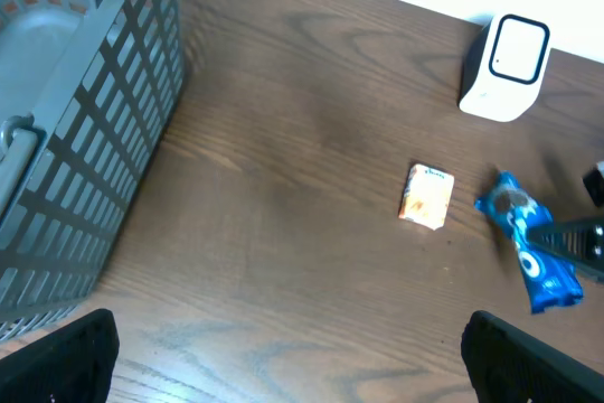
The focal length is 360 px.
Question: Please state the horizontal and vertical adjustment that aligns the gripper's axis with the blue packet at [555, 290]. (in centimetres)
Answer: right: 29.3 cm, then down: 18.8 cm

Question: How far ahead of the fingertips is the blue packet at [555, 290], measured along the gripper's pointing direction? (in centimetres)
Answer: 24.0 cm

